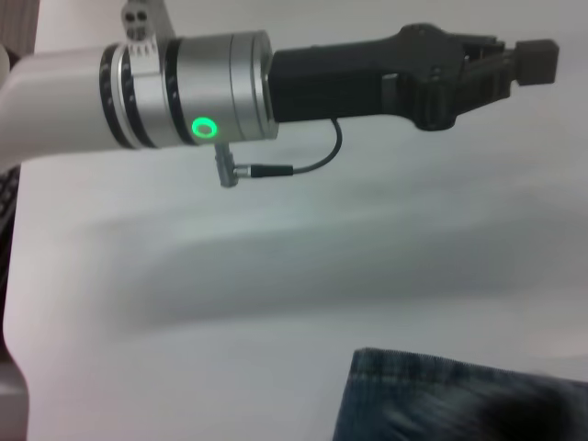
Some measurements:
front-most of point <410, 131>, point <148, 45> = point <148, 45>
farther object (point <535, 250> | point <229, 39>) = point <535, 250>
distance from camera to point <216, 299> (cm) = 36.4
point <360, 382> z-depth (cm) = 31.8
range to point <55, 242> (cm) = 40.7
point <535, 250> ↔ point <229, 39> distance (cm) = 22.6
